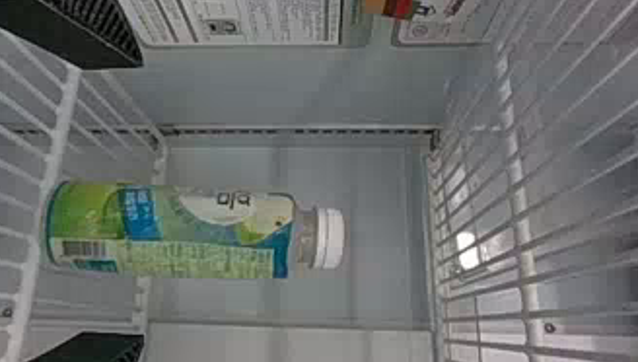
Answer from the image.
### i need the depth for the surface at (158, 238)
~24.4 centimeters

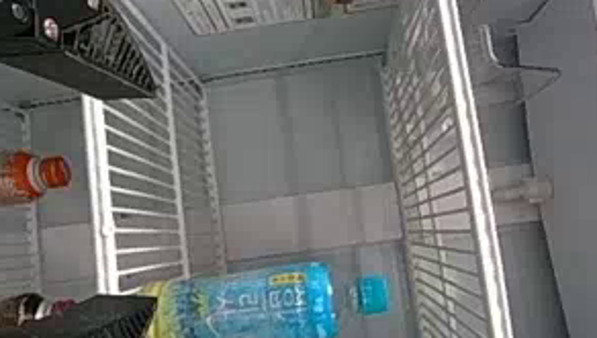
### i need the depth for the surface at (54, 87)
~64.3 centimeters

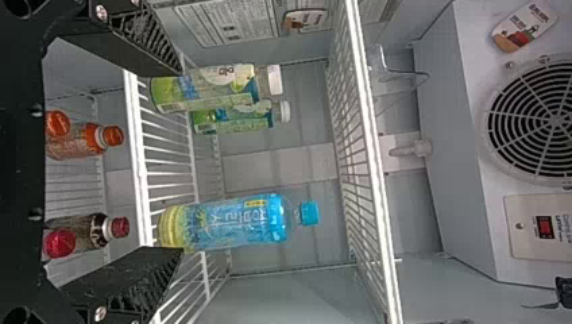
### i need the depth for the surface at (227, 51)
~57.6 centimeters

